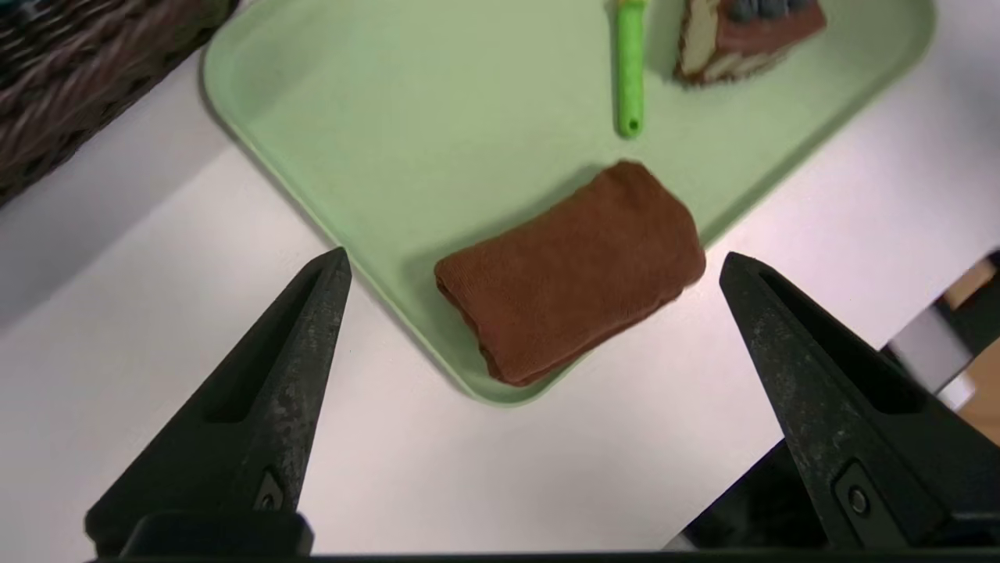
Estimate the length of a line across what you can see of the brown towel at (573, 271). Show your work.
Real size ≈ 12.8 cm
Edges: (472, 329), (686, 208)
Apparent size = √((686 − 472)² + (329 − 208)²) = 246 px
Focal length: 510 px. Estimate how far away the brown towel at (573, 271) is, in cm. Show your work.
Distance = focal length × real size / apparent size = 510 × 12.8 / 246 = 26.5 cm
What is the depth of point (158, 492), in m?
0.064
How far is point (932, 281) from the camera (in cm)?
33.7
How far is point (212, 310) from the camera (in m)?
0.285
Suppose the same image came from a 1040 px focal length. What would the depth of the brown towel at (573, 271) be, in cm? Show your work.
Distance = focal length × real size / apparent size = 1040 × 12.8 / 246 = 54.1 cm
